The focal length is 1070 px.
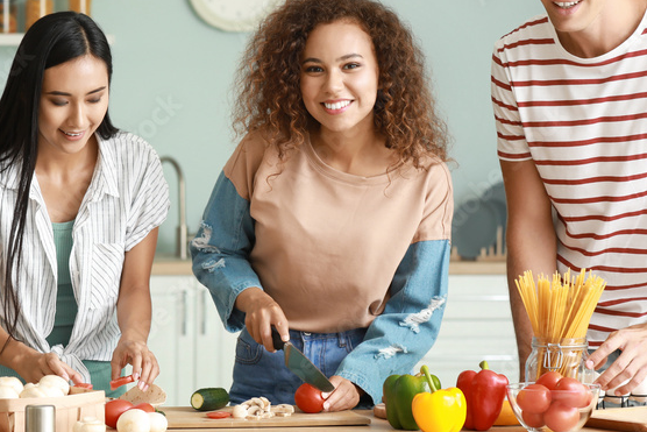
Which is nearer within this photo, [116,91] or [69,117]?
[69,117]

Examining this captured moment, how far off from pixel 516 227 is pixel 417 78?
31cm

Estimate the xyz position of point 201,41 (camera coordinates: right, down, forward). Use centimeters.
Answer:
(-47, -68, 412)

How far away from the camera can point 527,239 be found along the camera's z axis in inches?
74.7

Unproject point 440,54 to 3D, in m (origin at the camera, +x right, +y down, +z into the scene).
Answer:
(0.46, -0.64, 4.25)

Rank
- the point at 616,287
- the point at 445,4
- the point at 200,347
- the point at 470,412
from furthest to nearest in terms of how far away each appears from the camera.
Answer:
the point at 445,4
the point at 200,347
the point at 616,287
the point at 470,412

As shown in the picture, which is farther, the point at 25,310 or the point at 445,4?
the point at 445,4

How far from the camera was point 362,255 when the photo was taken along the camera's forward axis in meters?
1.82

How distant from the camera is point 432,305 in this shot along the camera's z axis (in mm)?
1808

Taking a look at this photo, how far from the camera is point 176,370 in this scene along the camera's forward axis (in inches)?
141

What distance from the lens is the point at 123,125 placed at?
4.10m

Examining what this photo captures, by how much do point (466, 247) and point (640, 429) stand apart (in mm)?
2636

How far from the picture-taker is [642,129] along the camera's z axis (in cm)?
179

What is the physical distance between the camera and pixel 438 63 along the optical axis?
13.9 ft

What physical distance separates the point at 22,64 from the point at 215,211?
0.42m

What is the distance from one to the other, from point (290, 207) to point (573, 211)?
48cm

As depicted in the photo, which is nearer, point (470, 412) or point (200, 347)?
point (470, 412)

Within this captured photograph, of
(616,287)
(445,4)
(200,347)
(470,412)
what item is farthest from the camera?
(445,4)

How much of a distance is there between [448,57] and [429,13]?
0.62ft

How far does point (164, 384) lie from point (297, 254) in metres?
1.88

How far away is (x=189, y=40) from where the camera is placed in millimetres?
4107

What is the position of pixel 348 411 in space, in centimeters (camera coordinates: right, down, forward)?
(4, 30, 169)

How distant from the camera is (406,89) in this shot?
6.11ft
